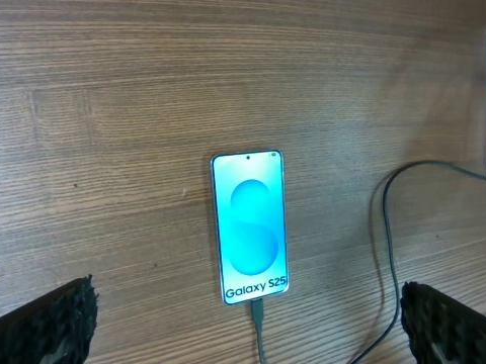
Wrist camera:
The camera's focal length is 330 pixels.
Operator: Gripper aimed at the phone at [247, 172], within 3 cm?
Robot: No
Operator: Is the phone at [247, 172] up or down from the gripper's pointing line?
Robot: Down
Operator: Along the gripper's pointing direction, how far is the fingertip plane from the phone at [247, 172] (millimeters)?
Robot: 207 mm
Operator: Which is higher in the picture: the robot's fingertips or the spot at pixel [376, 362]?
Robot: The robot's fingertips
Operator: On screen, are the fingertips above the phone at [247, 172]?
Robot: No
